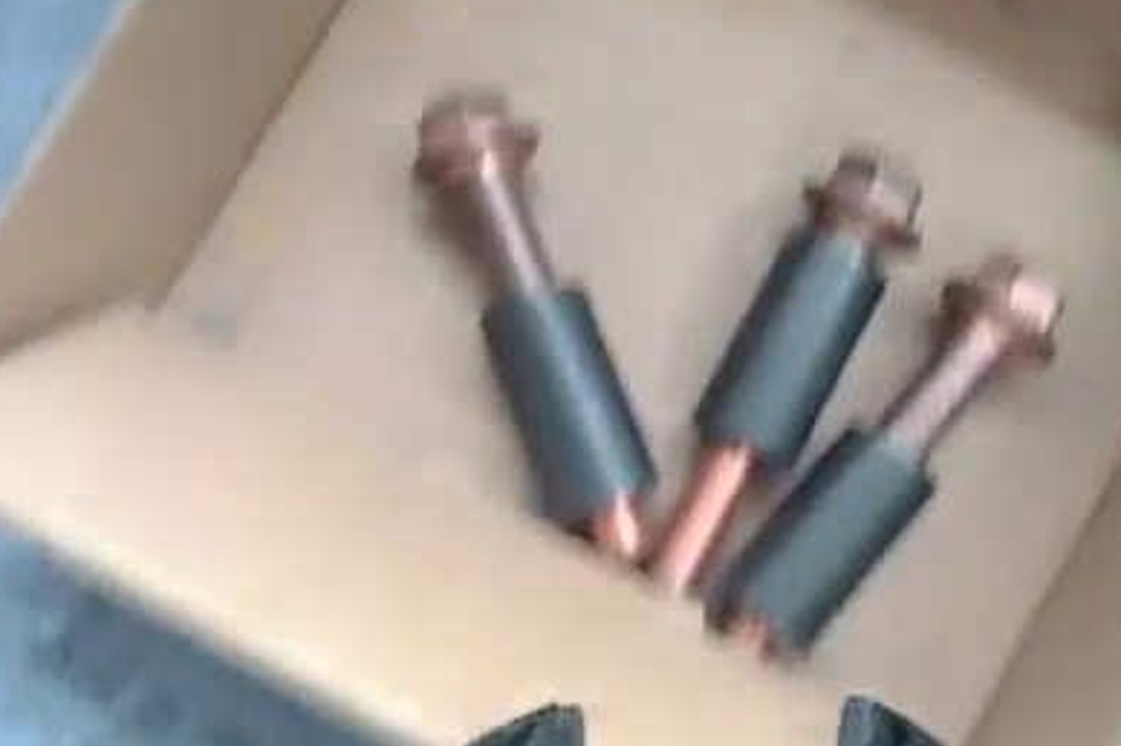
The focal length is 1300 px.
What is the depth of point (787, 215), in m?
0.211
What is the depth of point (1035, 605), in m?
0.210
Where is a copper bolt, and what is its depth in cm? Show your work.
Position in the image: (1003, 307)
Edge pixels: (888, 410), (1046, 283)
Size in the image = √((1046 - 888)² + (410 - 283)²) = 203 px
True size ≈ 3.0 cm
Depth = focal length · true size / size in the image = 1300 · 3.0 / 203 = 19.2 cm
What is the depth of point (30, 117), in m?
0.208
